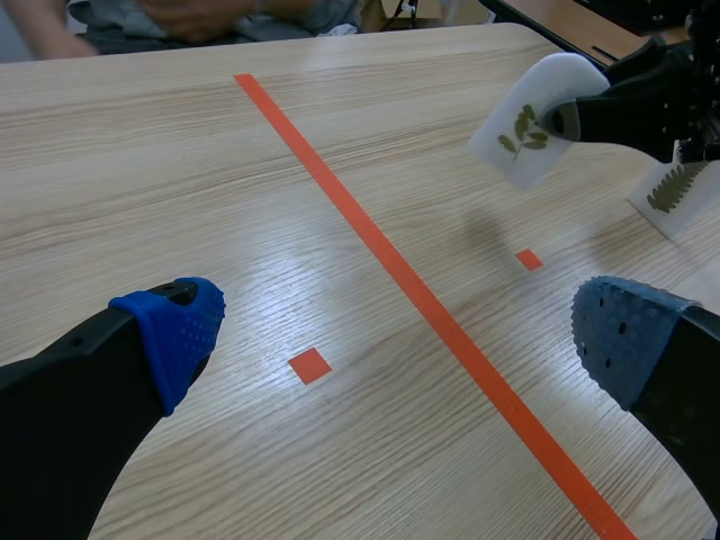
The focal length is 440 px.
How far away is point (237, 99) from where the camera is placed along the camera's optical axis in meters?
0.433

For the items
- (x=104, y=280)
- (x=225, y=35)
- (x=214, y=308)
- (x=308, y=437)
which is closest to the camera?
(x=214, y=308)

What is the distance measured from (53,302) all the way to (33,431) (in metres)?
0.250

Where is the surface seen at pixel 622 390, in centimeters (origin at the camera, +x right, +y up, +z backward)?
(5.6, -2.4, -9.6)

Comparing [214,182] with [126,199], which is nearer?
[126,199]

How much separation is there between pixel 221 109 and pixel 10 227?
20.5cm

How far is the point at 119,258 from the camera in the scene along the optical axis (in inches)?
11.62

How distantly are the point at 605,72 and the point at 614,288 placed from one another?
0.294 m

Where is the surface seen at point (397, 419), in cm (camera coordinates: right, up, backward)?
(2.0, -8.4, -26.6)

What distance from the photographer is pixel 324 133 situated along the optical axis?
0.429 meters

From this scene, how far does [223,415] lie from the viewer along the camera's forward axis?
24.7 cm

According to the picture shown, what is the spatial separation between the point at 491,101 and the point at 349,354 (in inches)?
15.91

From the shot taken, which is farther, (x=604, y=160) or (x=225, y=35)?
(x=225, y=35)

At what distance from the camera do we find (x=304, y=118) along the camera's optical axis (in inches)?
17.19

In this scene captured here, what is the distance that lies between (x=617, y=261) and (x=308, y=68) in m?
0.382

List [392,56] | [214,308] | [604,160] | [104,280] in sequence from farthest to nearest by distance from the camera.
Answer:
[392,56] → [604,160] → [104,280] → [214,308]

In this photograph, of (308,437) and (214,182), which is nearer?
(308,437)

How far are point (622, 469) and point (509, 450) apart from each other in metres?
0.076

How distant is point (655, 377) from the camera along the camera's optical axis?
0.286 feet

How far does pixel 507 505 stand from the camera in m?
0.248

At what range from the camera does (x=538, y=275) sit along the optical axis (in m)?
0.369

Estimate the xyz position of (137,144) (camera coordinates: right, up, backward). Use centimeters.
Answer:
(-18.9, 11.2, -36.6)

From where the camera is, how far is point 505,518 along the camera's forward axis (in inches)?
9.57
